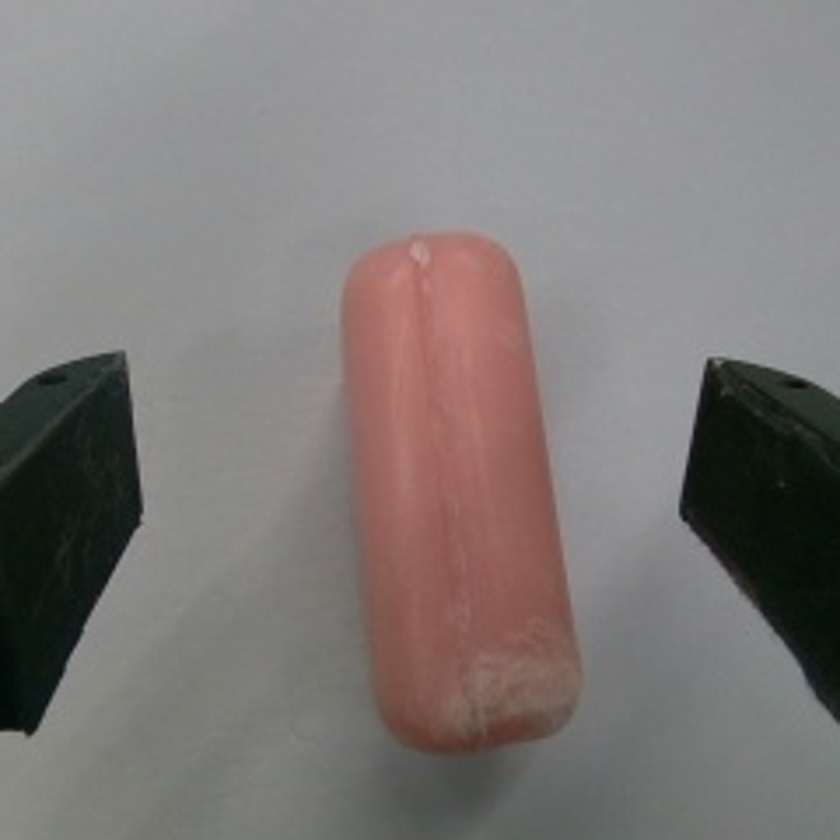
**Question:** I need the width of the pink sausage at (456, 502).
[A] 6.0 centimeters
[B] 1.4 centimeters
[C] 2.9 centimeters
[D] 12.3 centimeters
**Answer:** [C] 2.9 centimeters

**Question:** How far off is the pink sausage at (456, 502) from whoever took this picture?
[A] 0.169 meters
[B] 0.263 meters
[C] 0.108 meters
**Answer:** [C] 0.108 meters

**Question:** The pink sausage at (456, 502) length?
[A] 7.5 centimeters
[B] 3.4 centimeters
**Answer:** [A] 7.5 centimeters

